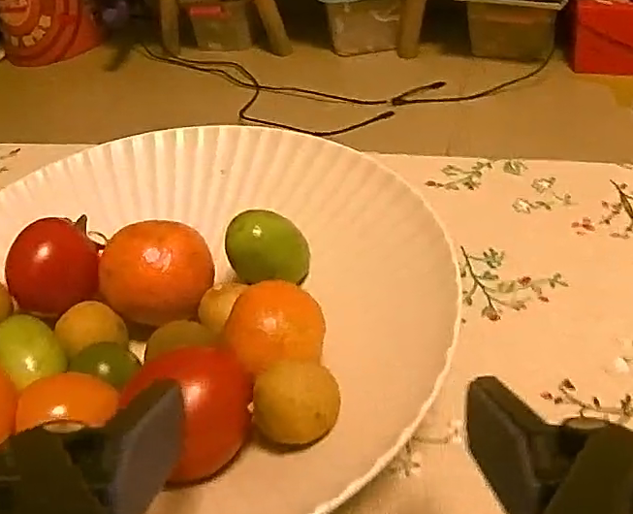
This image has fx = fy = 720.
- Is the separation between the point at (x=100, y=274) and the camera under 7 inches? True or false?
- false
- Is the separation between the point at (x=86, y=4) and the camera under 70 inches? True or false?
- true
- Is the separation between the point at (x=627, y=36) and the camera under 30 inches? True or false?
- false
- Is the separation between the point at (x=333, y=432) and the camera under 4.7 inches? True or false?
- false
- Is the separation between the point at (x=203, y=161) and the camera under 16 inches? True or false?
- true
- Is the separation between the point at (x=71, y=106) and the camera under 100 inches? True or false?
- true
